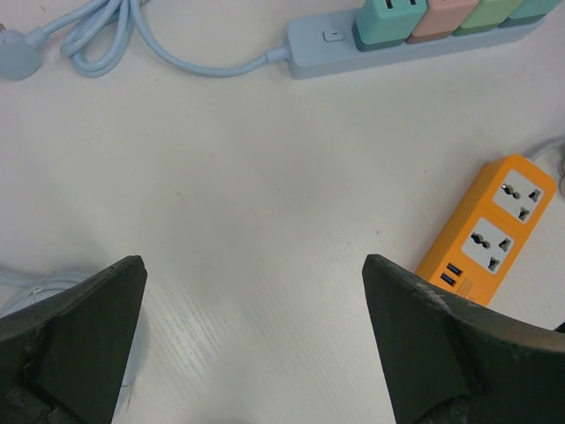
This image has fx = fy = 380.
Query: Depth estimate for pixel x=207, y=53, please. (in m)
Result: That's 0.332 m.
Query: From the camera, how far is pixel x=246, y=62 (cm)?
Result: Somewhere near 33.6 cm.
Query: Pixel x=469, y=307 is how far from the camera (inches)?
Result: That's 3.7 in.
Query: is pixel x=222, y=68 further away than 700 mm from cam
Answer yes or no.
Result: No
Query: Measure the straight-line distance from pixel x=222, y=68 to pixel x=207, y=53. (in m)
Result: 0.022 m
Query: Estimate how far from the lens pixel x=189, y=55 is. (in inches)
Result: 13.0 in.
